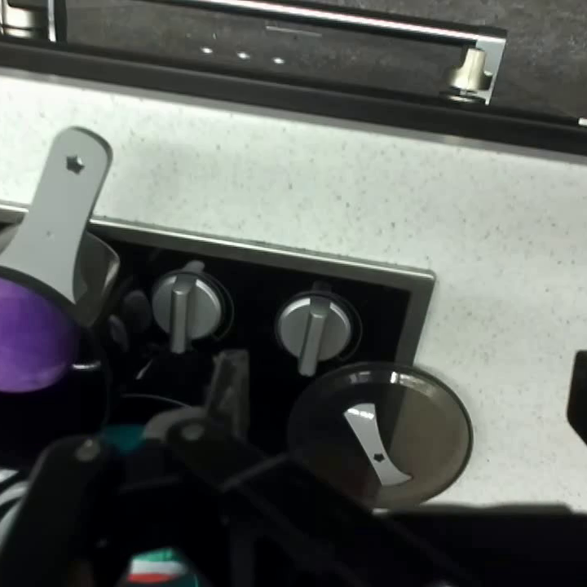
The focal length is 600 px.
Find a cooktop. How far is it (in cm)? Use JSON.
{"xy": [257, 286], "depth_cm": 33.7}
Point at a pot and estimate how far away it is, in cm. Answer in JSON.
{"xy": [5, 425], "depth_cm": 31.1}
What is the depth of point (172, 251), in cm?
33.1
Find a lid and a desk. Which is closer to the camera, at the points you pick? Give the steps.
Lid: pixel (399, 433), depth ~ 35.8 cm
Desk: pixel (542, 261), depth ~ 31.8 cm
Compare the depths: 31.8 < 35.8
Closer to the camera: desk
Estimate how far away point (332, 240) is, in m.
0.33
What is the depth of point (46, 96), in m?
0.31
